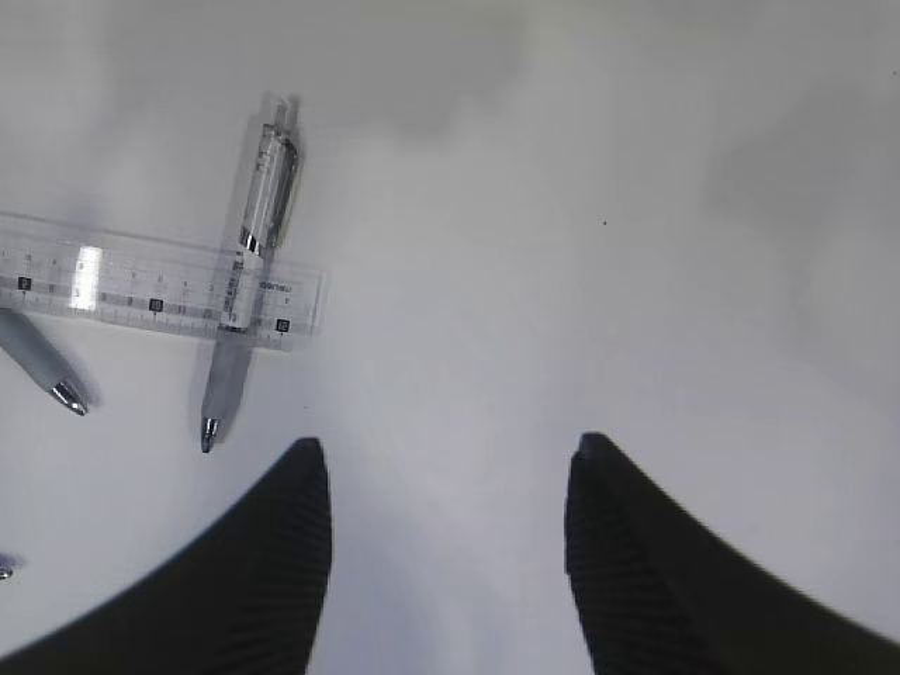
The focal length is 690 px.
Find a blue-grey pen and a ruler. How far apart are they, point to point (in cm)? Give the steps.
Blue-grey pen: at (273, 183), depth ≈ 28.1 cm
Ruler: at (61, 267), depth ≈ 27.9 cm
Difference in the image plane ≈ 9.1 cm
Depth difference = 28.1 - 27.9 = 0.2 cm
Distance = sqrt(difference in the image plane^2 + depth difference^2) = sqrt(9.1^2 + 0.2^2) = 9.1 cm
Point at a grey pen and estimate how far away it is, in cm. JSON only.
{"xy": [23, 341], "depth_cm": 27.9}
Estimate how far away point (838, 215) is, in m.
0.32
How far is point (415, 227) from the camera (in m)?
0.30
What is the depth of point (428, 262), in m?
0.30
